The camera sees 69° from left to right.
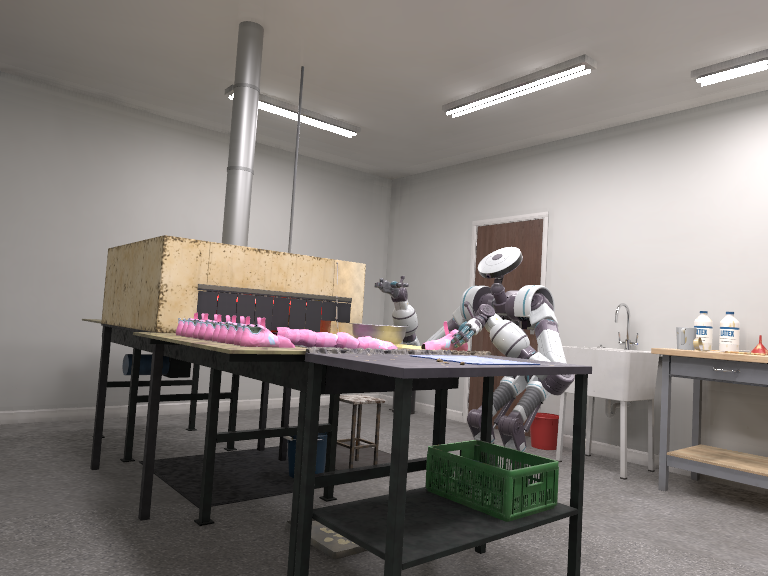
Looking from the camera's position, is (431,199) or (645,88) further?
(431,199)

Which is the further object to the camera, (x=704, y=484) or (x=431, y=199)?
(x=431, y=199)

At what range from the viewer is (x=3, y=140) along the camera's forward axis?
14.058 ft

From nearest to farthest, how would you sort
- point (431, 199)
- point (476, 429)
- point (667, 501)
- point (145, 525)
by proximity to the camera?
point (145, 525) < point (476, 429) < point (667, 501) < point (431, 199)

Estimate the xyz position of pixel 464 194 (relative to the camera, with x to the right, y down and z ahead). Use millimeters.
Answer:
(850, -987, 5868)

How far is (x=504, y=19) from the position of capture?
3131 mm

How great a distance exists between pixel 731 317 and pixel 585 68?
1908 millimetres

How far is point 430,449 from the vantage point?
2146 mm

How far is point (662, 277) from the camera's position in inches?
166.40

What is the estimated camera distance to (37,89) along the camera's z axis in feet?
14.538

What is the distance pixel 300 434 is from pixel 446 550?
633 millimetres

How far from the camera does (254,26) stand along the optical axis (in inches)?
130.88

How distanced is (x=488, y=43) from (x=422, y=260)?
311.2cm

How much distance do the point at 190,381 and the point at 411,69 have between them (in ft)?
9.546

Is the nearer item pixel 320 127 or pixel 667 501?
pixel 667 501

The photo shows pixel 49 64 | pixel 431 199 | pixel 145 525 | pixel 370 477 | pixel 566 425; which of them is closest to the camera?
pixel 370 477

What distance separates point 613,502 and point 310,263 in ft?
7.294

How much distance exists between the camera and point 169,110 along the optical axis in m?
4.898

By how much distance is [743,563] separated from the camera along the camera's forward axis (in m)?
2.448

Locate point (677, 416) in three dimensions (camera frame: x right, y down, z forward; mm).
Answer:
(2143, 938, 4060)

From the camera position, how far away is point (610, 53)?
11.273ft

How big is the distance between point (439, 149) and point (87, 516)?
168.98 inches

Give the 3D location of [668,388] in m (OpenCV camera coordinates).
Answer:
(1.820, 0.643, 3.558)
